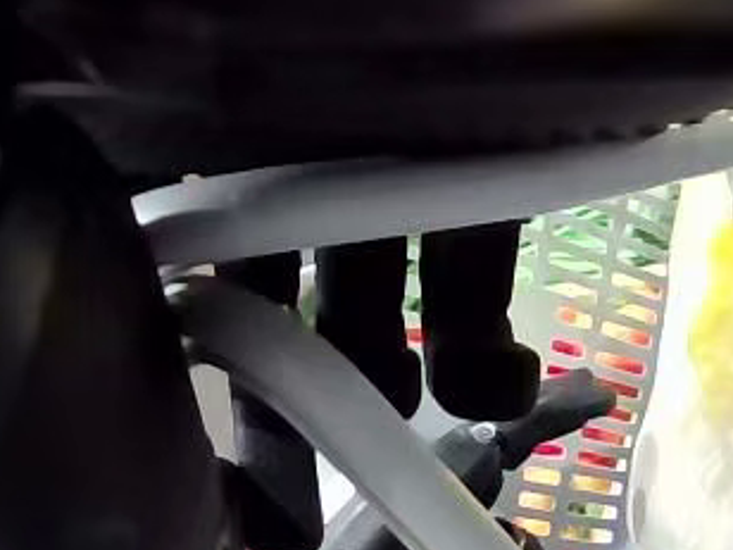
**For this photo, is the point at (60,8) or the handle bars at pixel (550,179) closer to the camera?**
That's the point at (60,8).

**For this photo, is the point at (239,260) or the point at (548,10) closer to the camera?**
That's the point at (548,10).

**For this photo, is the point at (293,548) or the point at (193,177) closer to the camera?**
That's the point at (193,177).

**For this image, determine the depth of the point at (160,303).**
About 6.2 cm from the camera.

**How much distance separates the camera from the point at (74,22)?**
The depth is 4.7 cm.

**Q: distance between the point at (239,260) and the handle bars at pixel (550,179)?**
My estimate is 3.9 cm.

